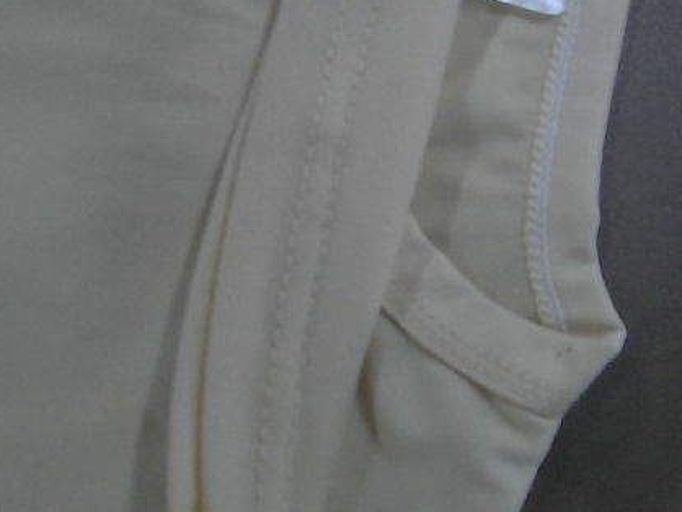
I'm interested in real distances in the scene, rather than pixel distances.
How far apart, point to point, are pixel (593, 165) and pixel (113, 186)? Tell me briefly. Roughly 4.0 in.
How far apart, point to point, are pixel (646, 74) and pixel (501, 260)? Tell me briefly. Roughly 2.2 in.
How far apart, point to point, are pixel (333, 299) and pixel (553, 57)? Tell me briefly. Roughly 2.9 in.
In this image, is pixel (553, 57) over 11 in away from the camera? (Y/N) N
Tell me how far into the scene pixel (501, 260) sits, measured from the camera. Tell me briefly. Approximately 6.3 in.
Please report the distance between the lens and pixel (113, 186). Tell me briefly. Pixel (113, 186) sits about 6.1 in away.
